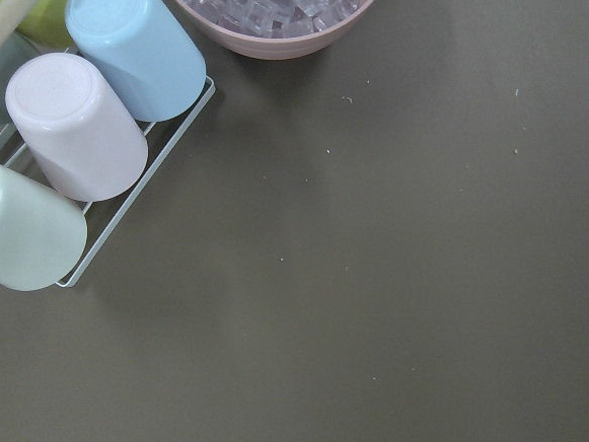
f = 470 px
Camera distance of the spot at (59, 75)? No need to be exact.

0.28 m

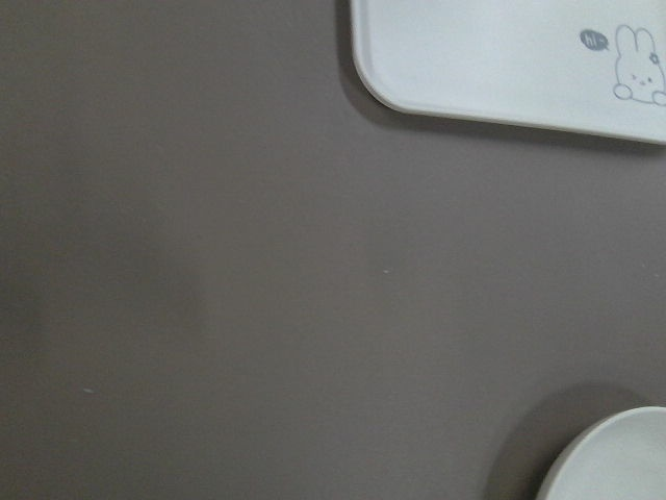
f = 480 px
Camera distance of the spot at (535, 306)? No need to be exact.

0.34 m

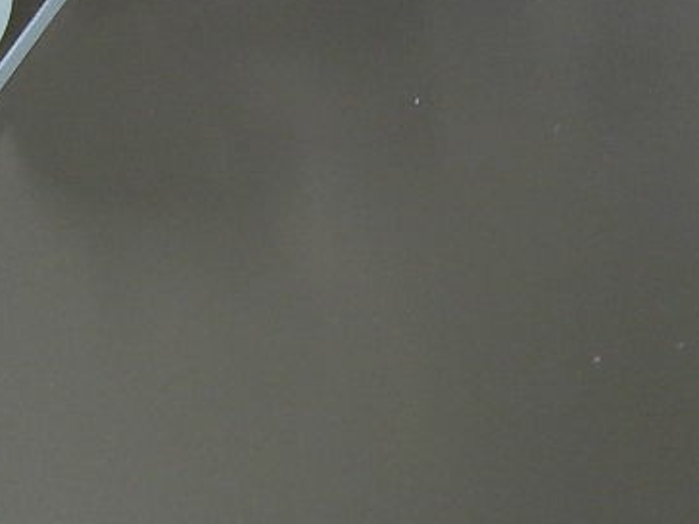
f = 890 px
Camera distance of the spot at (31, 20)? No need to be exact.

0.36 m

